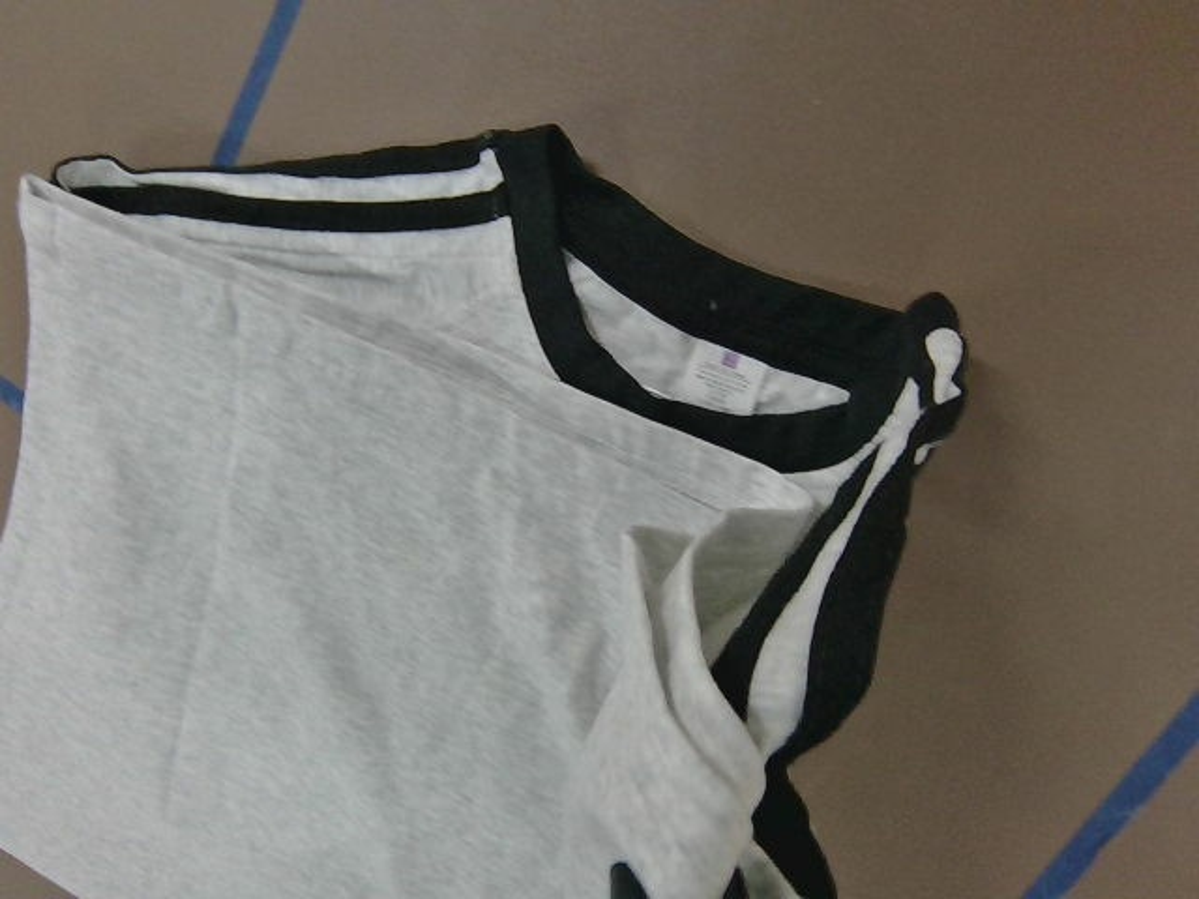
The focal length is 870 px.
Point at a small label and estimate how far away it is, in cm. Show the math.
Position in the image: (722, 379)
Opposite edges: (686, 368), (757, 392)
Size in the image = √((757 - 686)² + (392 - 368)²) = 75 px
Actual size ≈ 2.6 cm
Distance from the camera = focal length · actual size / size in the image = 870 · 2.6 / 75 = 30.2 cm
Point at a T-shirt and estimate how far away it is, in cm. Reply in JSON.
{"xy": [452, 544], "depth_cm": 32.6}
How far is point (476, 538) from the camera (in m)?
0.32
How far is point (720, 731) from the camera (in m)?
0.17
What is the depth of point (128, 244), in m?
0.35
